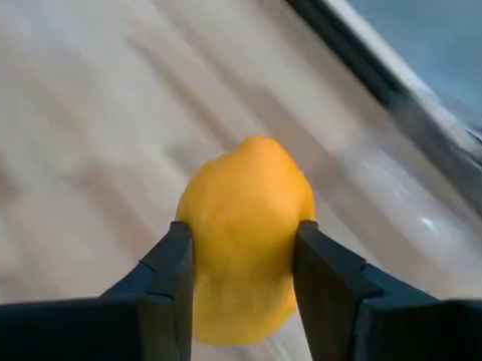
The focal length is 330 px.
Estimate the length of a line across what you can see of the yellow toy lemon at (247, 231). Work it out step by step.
Real size ≈ 6.4 cm
Edge pixels: (236, 148), (263, 337)
Size in pixels = √((263 - 236)² + (337 - 148)²) = 191 px
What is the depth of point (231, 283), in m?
0.10
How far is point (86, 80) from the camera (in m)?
0.32
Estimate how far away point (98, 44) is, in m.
0.32
